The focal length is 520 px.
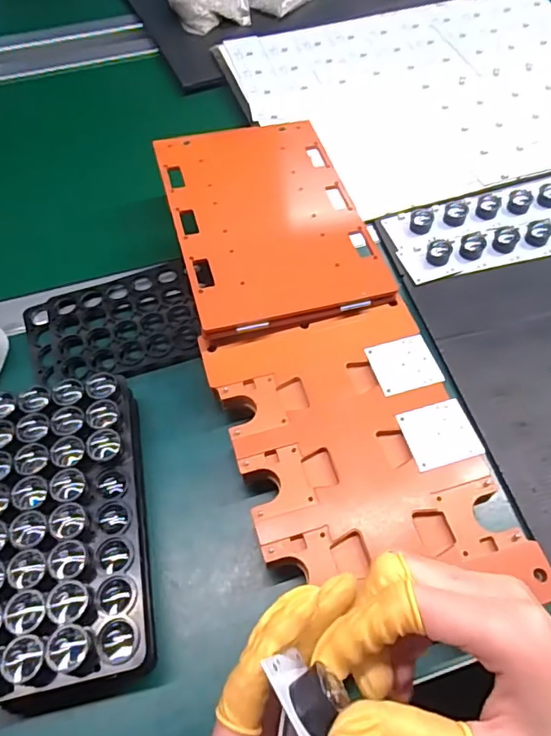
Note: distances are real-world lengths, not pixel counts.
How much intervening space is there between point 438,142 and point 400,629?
53.5 cm

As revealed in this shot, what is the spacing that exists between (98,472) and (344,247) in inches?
10.26

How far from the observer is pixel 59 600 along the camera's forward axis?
296mm

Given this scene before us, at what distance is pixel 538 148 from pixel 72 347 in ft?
1.723

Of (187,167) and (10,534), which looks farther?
(187,167)

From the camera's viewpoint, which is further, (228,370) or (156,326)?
(156,326)

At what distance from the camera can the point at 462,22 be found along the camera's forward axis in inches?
27.85

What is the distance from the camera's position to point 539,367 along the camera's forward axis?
1.378ft

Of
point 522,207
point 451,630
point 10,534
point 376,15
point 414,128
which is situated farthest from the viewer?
point 376,15

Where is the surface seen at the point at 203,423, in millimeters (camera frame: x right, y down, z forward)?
(-58, 45, 416)

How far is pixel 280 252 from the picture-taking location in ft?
1.412

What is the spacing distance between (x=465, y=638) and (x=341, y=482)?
0.534 feet

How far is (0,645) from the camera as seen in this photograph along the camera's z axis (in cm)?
28.3

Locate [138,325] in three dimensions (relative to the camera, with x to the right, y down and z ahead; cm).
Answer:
(-11.8, -3.7, 45.0)

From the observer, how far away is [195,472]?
1.281ft

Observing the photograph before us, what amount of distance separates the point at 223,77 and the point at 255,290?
1.318 ft

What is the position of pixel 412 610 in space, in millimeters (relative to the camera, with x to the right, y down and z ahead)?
(51, 90, 193)

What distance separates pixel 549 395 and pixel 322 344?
18.2 cm

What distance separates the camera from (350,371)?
0.391 metres

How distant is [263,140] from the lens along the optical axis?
50.5 cm

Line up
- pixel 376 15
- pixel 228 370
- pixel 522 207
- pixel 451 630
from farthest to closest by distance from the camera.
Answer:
1. pixel 376 15
2. pixel 522 207
3. pixel 228 370
4. pixel 451 630

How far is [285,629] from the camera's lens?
0.680 ft

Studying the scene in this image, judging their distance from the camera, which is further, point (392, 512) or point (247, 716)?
point (392, 512)
